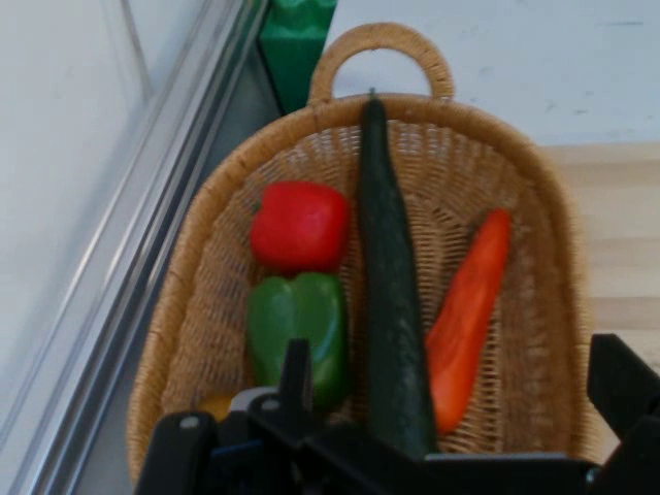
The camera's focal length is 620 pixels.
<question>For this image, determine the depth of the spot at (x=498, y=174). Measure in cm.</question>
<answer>45.9 centimetres.</answer>
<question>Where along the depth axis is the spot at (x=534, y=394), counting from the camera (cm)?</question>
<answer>38.5 centimetres.</answer>
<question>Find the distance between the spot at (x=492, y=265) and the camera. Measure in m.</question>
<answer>0.426 metres.</answer>
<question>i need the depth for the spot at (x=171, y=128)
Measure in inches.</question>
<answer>25.7 inches.</answer>
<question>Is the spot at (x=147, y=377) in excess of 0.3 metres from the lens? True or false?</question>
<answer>True.</answer>
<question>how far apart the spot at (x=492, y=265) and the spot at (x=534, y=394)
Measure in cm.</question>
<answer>8.9 centimetres.</answer>
